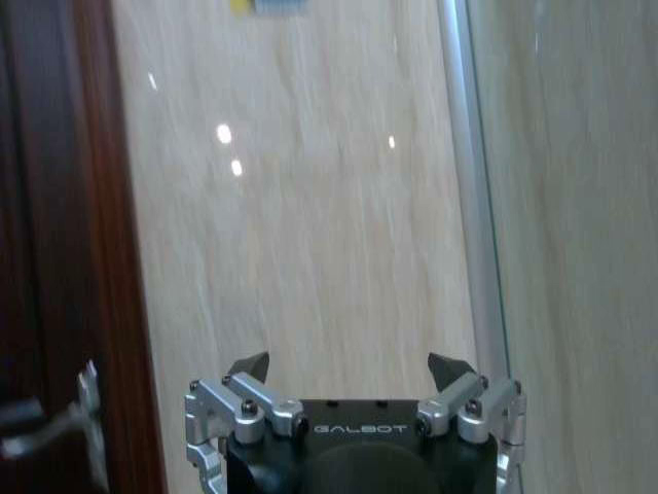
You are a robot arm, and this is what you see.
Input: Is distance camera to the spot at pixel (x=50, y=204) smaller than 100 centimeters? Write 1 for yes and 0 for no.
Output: 1
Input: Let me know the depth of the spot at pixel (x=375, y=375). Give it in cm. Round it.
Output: 50 centimeters
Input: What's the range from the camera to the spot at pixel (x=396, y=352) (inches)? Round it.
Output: 20 inches
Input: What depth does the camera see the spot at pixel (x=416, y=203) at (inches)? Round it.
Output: 20 inches
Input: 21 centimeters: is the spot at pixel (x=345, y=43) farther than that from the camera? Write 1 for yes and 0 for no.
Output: 1
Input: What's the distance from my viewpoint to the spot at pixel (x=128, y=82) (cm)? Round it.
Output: 46 centimeters
